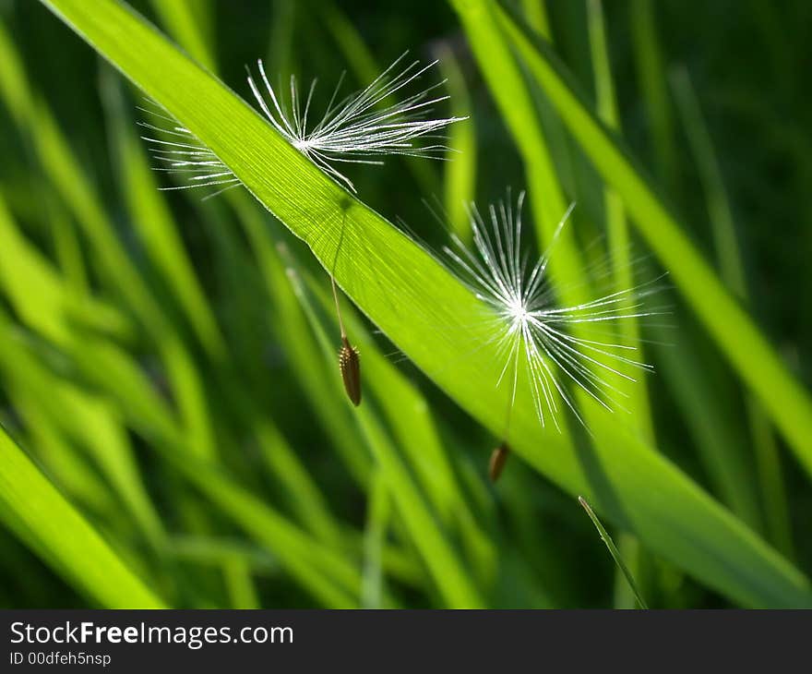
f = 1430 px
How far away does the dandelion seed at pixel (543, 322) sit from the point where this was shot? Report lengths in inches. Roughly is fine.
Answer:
3 inches
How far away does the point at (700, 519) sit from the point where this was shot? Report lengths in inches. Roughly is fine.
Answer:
3 inches
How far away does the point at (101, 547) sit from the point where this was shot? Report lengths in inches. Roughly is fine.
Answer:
3 inches
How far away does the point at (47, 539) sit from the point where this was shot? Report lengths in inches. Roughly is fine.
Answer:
3 inches
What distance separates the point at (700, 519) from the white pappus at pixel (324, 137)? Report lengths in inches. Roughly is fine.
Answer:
1 inch
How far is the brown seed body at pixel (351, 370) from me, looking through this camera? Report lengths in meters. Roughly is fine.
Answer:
0.06 meters
